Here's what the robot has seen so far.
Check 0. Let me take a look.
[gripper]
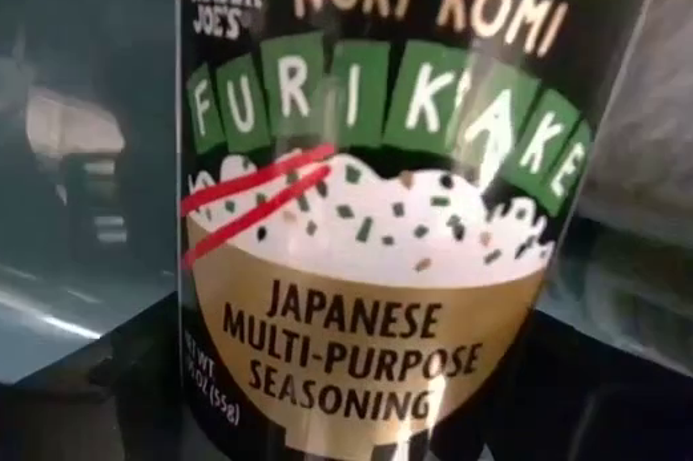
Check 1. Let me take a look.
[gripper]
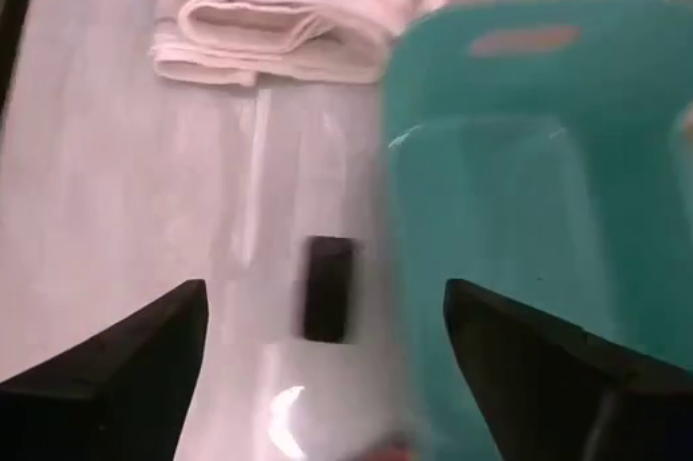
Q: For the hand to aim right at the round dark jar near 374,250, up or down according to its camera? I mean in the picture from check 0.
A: up
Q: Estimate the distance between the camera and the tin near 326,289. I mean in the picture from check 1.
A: 12.4 inches
